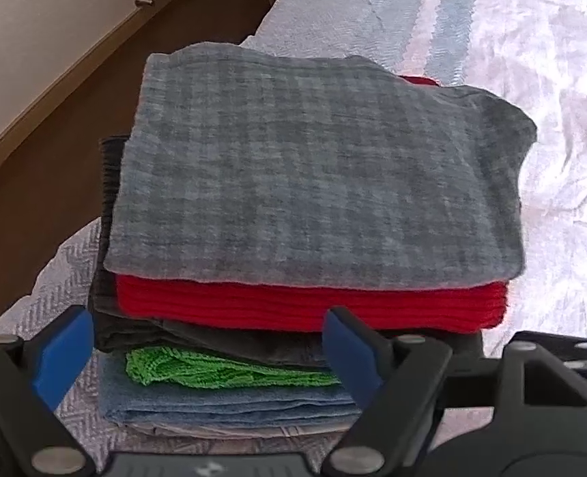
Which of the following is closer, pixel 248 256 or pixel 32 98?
pixel 248 256

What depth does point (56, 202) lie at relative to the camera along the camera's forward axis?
1229 millimetres

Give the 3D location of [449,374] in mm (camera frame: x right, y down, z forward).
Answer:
(31, 26, 93)

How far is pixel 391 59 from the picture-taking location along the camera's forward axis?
2.246 ft

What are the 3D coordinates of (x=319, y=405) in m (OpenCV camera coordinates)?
(0.023, 0.129, 0.379)

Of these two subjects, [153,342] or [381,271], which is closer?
[381,271]

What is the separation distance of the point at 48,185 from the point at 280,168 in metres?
1.183

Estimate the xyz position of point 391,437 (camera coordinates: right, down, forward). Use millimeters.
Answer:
(15, 29, 70)

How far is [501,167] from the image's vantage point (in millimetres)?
342

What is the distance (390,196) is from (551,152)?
46.3 cm

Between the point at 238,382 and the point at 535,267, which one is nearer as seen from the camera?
the point at 238,382

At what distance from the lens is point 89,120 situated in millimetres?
1391

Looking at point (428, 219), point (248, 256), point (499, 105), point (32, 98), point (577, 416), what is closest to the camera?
point (577, 416)

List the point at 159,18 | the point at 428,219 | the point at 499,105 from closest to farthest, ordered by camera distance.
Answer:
the point at 428,219
the point at 499,105
the point at 159,18

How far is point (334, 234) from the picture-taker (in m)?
0.271

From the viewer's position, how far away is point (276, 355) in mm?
306

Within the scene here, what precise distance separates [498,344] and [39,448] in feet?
1.588

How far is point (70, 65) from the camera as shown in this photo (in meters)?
1.383

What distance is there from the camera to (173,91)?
31.2cm

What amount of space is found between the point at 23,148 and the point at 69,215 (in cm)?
31.3

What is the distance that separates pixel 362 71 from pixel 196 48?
4.81 inches

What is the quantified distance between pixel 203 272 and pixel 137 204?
0.047 metres

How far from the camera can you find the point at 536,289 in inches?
20.20
